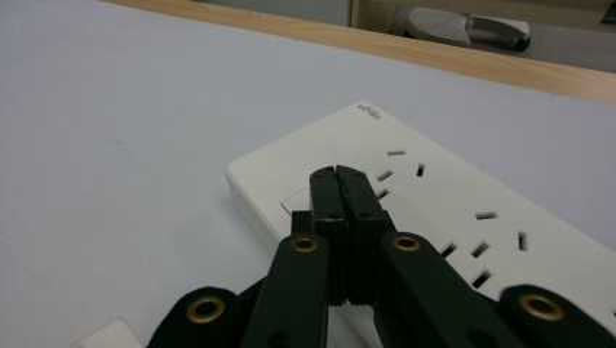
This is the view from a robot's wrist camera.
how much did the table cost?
i can't tell what the table cost from a photo.
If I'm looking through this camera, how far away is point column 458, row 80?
About 0.230m from the camera.
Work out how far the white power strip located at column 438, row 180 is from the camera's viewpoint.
Roughly 0.128m from the viewpoint.
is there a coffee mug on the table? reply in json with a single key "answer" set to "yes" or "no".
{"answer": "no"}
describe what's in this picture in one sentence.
a black robot gripper with closed fingers is over a white power strip on a pale table with a wood-coloured edge.
